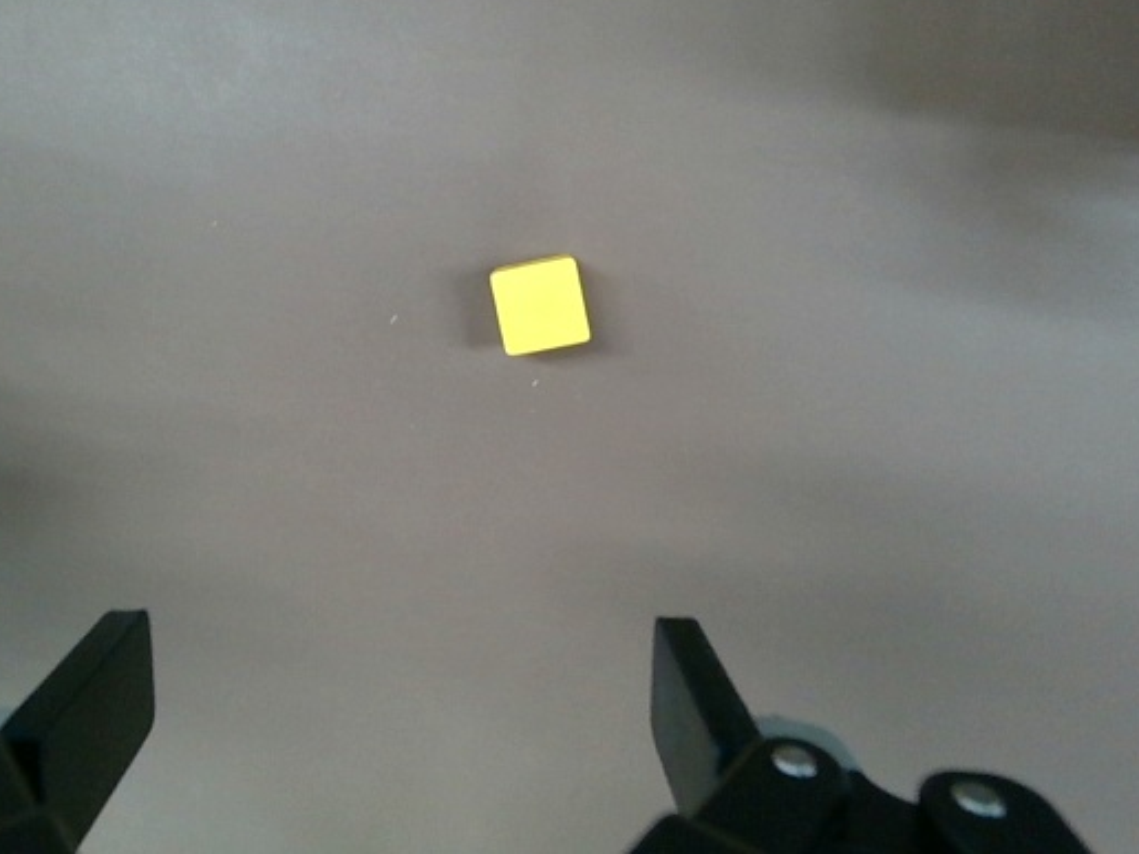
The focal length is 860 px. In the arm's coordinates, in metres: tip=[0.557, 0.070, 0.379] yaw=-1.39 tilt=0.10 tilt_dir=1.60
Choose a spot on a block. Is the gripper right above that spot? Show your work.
Block: pixel (541, 314)
Where the gripper would land: (503, 360)
Gap right in the image ≈ 0.024 m
Gap up in the image ≈ 0.033 m
Image right, in the arm's axes = (cos(yaw), sin(yaw)) = (cos(-1.39), sin(-1.39)) = (0.180, -0.984)
Image up, in the arm's axes = (-sin(yaw), cos(yaw)) = (0.984, 0.180)
Move = gap right · image right + gap up · image up = 0.024 · (0.180, -0.984) + 0.033 · (0.984, 0.180) = (0.037, -0.018) m
New position = tip + move = (0.557, 0.070) + (0.037, -0.018) = (0.594, 0.052) m
Distance to move = √(0.037² + (-0.018)²) = 0.041 m
Lined up (within 0.02 m)? 0.041 ≥ 0.02, so no
